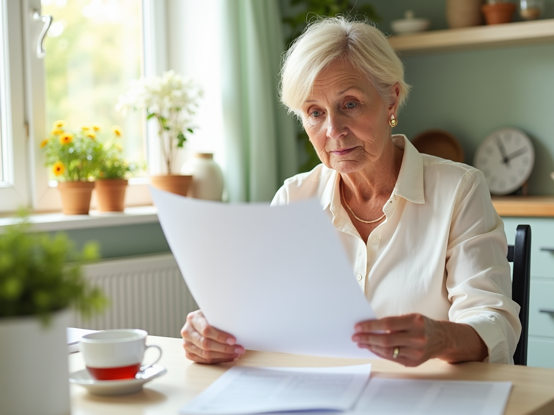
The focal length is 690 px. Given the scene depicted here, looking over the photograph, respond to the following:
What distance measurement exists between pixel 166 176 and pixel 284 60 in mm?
1094

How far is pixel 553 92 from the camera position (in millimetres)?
3332

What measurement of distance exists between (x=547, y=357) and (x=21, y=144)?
2.25m

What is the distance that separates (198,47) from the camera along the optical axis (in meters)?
3.20

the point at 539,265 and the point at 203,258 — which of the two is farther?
the point at 539,265

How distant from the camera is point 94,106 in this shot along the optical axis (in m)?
2.97

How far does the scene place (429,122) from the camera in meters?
3.74

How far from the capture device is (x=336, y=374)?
1.03 m

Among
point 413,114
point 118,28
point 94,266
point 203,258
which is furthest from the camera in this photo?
point 413,114

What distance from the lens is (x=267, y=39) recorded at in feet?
10.2

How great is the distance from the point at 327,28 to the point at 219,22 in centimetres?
151

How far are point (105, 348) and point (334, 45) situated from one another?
901 mm

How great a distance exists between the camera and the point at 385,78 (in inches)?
62.2

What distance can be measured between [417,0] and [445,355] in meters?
3.06

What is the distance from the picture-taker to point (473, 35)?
3246 mm

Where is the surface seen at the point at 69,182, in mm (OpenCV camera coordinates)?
(-786, -95, 2596)

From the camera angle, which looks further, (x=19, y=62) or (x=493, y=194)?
(x=493, y=194)

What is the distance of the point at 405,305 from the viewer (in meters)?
1.42

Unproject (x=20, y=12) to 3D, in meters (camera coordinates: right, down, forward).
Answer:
(-0.97, -0.74, 2.59)

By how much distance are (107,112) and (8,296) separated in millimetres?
2406

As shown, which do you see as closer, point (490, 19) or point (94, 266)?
point (94, 266)

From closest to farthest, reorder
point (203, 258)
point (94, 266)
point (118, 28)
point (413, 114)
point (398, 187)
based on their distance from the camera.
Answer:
point (203, 258) < point (398, 187) < point (94, 266) < point (118, 28) < point (413, 114)

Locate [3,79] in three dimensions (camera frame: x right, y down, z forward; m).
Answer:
(-1.02, -0.48, 2.56)
